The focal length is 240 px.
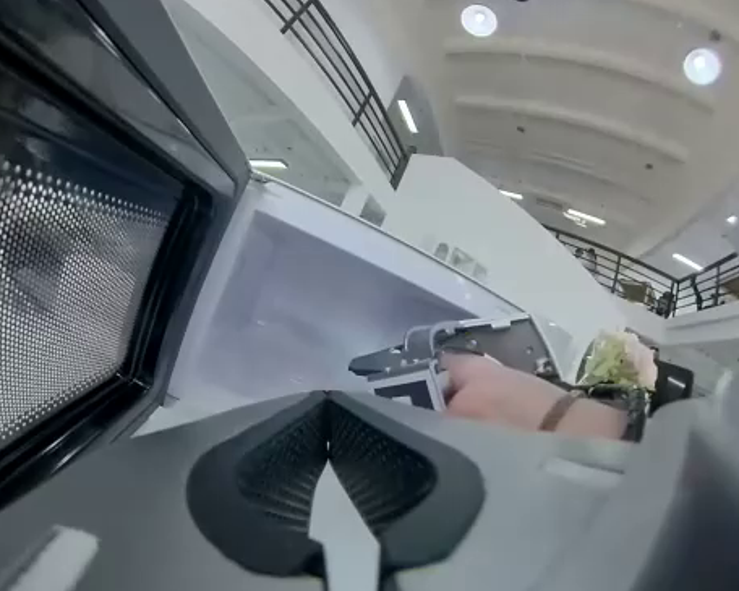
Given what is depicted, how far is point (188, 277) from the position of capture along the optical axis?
0.15 m

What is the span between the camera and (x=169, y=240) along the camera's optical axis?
0.420ft

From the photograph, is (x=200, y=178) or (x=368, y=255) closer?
(x=200, y=178)

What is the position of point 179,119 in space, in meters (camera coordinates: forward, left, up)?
(0.065, 0.074, 0.071)

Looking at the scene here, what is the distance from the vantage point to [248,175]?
17.1 centimetres

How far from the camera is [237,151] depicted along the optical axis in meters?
0.13

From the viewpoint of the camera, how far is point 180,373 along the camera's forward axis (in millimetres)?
191

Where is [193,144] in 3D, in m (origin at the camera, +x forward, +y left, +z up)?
(0.084, 0.080, 0.071)

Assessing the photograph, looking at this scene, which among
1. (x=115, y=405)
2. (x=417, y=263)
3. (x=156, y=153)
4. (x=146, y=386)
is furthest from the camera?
(x=417, y=263)

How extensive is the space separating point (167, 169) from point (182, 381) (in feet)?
0.67

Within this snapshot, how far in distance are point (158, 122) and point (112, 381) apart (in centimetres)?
17.3

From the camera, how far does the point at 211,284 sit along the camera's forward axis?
0.19 metres

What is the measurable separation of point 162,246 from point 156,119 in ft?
0.32

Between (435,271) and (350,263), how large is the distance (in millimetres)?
85

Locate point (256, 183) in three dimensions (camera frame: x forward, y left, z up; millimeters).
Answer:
(184, 96, 98)

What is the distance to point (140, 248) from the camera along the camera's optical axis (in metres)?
0.10

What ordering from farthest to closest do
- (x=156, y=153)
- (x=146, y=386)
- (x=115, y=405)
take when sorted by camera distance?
(x=146, y=386), (x=115, y=405), (x=156, y=153)

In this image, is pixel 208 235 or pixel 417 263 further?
pixel 417 263

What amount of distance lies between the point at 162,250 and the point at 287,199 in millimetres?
111

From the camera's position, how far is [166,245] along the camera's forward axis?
12.7cm

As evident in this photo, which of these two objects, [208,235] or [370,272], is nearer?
[208,235]

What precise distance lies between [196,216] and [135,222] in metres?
0.05

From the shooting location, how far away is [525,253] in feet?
9.24
